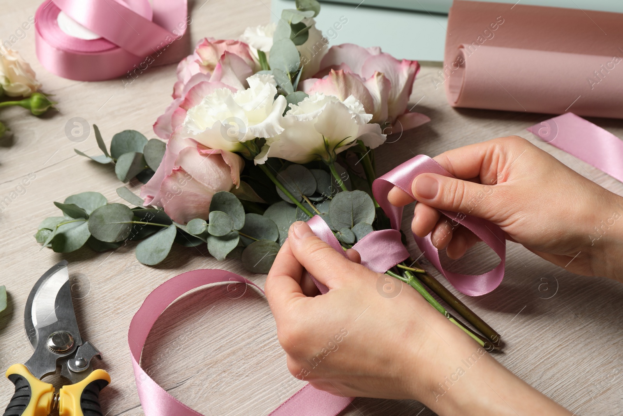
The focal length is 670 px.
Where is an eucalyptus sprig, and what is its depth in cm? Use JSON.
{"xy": [129, 154], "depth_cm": 47.8}
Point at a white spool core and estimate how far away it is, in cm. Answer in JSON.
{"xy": [74, 28], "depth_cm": 54.8}
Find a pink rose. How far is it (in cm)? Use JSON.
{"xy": [369, 82], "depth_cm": 44.4}
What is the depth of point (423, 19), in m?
0.622
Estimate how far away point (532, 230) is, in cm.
40.5
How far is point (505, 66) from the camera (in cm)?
52.9
